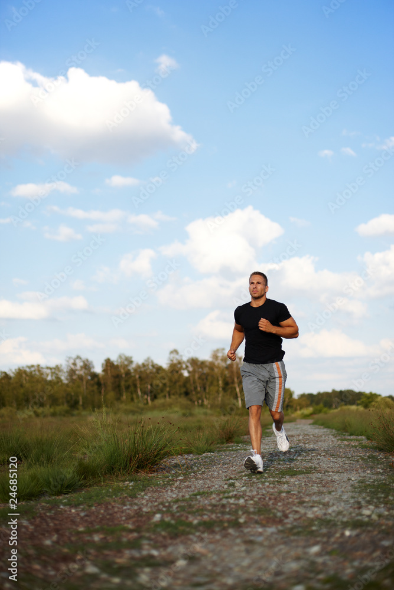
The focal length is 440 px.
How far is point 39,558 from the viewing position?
9.82 ft

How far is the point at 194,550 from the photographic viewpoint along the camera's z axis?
3053 mm

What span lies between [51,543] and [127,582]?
98cm

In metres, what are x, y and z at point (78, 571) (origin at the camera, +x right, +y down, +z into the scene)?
(-0.74, 1.73, 2.77)

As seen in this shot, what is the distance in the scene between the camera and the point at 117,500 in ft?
15.4

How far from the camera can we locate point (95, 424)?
714 cm

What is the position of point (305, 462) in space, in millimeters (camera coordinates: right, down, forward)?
(1707, 2639, 6949)

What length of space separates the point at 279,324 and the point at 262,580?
417cm

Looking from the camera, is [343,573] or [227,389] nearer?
[343,573]

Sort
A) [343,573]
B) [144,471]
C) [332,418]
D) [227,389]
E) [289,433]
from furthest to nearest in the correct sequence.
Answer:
[227,389]
[332,418]
[289,433]
[144,471]
[343,573]

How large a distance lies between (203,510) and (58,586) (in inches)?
68.2

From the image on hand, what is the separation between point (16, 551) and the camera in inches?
121

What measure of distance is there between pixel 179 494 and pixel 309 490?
1.39 m

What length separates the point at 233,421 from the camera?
12.3 meters

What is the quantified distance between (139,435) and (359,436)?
7.91 meters

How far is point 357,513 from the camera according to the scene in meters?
3.66

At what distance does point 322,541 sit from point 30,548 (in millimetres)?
2059

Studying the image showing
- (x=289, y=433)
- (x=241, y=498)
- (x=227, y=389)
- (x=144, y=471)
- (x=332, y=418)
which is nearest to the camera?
(x=241, y=498)

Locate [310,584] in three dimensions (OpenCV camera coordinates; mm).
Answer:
(607, 1550, 2367)

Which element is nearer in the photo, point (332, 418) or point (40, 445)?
point (40, 445)

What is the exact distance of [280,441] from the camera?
7.07 m

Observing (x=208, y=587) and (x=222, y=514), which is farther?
(x=222, y=514)

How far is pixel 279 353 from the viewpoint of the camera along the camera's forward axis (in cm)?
646
